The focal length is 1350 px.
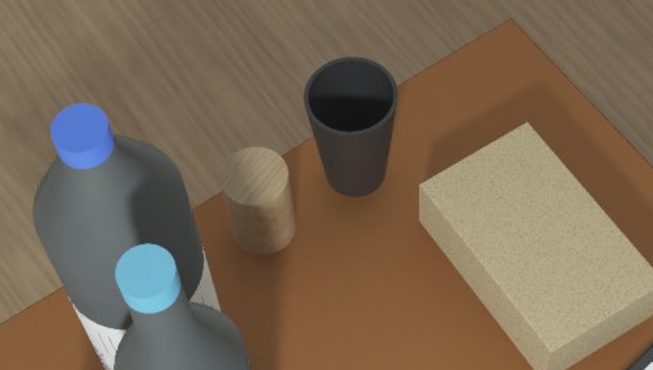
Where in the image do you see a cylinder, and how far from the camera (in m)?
(259, 200), 0.941 m

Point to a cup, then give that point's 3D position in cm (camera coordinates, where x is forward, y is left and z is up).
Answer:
(353, 109), at (100.5, -2.0, 5.6)

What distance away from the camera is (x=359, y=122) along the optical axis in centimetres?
101.7

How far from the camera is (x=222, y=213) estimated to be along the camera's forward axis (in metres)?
1.022

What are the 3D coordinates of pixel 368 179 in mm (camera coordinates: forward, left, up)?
(1000, -31, 4)

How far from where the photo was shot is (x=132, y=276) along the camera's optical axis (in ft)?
2.166

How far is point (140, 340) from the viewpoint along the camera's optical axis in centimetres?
71.2

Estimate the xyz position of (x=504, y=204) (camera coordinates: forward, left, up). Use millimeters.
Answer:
(951, -124, -14)

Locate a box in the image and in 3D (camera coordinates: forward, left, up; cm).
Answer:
(538,251), at (93.1, -14.5, -4.6)

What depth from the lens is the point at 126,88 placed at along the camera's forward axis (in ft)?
6.244

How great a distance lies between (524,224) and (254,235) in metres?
0.193

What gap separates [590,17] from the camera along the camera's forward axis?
192.0 cm

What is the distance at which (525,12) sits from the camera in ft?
6.333

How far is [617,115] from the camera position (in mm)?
1836
